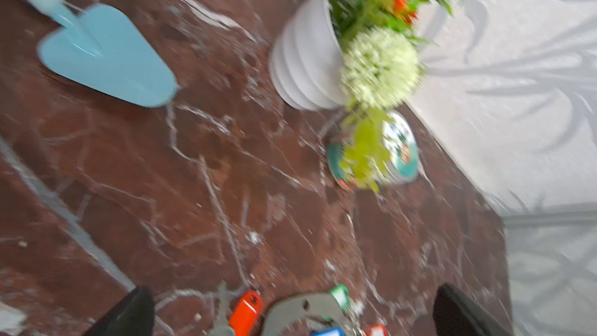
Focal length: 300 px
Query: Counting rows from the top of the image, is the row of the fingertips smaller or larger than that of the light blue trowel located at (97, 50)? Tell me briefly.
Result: The row number is larger for the fingertips.
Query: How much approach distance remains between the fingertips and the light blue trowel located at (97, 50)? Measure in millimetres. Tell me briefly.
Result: 178 mm from the fingertips.
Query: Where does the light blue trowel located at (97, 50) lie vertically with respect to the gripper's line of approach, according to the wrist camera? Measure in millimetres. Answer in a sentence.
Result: Shift 34 mm up to line up.
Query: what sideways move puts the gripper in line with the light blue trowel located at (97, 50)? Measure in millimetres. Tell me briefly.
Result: Approximately 152 mm to the left.
